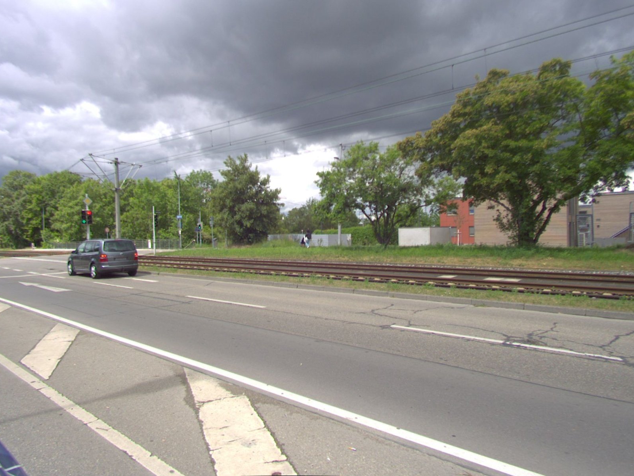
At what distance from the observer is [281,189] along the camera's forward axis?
43.4 metres

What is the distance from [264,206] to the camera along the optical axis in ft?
138

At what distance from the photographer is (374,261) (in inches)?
802

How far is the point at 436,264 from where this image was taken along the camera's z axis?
18262 millimetres

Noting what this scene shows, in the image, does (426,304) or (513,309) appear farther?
(426,304)

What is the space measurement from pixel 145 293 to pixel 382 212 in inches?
672

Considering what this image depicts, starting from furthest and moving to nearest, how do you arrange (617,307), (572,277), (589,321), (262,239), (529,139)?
(262,239) > (529,139) > (572,277) > (617,307) > (589,321)

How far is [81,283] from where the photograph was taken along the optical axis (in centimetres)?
1426

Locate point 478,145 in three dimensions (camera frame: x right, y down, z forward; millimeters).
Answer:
(7062, -3960, 17821)

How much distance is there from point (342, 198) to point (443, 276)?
1109cm

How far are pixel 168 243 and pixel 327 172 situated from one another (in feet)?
107

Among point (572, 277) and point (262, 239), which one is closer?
point (572, 277)

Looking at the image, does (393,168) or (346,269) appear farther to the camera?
(393,168)

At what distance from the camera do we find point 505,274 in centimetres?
1540

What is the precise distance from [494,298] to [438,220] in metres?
61.0

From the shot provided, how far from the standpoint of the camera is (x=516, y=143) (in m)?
16.4

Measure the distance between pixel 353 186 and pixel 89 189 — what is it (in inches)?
2764

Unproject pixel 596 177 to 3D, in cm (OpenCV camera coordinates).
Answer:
(1122, -237, 1663)

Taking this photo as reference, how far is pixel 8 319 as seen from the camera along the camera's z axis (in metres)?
7.51

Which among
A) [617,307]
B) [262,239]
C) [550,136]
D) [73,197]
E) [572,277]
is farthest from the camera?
[73,197]

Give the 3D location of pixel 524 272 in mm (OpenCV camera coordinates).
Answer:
(7606, 1225, 15086)

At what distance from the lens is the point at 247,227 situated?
39.9 meters

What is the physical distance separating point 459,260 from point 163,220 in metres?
45.6
